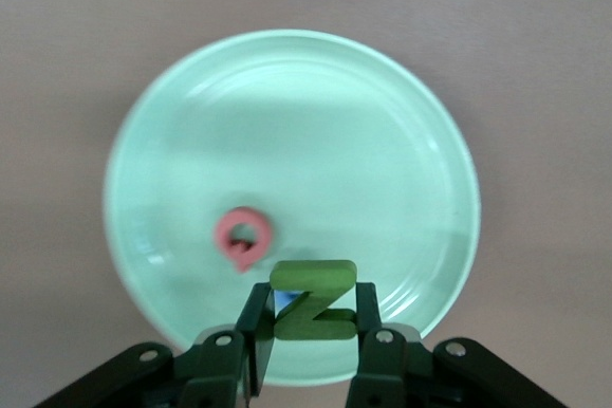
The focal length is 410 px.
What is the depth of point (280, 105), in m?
0.226
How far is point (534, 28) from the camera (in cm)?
21.7
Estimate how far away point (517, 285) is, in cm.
24.5
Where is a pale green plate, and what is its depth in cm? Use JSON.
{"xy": [301, 127], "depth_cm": 22.8}
